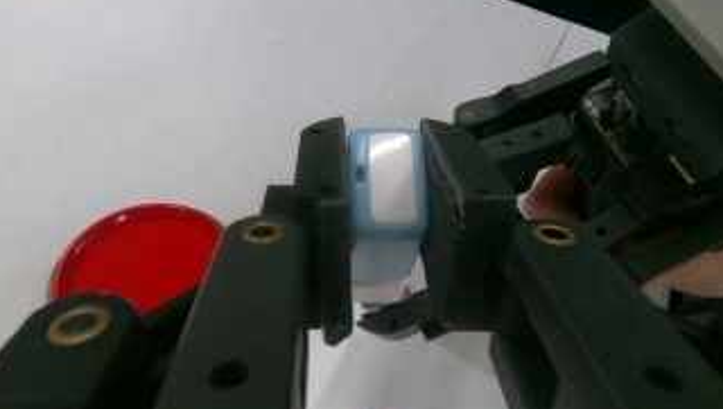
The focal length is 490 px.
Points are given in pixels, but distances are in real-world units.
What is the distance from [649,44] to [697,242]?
6.1 cm

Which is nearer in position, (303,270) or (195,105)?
(303,270)

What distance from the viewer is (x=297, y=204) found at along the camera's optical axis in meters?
0.086

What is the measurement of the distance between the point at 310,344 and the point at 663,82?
0.526 ft

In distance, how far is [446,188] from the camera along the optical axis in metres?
0.094

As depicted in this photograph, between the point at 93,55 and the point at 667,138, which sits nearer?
the point at 667,138

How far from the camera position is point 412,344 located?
220 mm

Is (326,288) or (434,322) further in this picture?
(434,322)

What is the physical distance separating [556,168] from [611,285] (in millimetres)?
149

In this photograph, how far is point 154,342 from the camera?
0.236 feet

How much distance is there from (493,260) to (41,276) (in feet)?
0.678

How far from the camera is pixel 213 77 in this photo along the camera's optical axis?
1.033 ft

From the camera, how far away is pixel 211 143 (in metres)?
0.278

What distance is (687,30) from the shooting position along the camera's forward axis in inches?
4.10

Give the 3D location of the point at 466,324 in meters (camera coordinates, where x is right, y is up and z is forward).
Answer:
(0.020, -0.023, 0.093)

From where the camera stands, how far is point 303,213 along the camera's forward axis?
0.086 metres

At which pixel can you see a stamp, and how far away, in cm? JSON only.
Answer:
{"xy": [385, 190], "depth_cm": 10.5}

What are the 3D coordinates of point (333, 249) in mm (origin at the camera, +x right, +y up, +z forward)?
(-5, -8, 86)
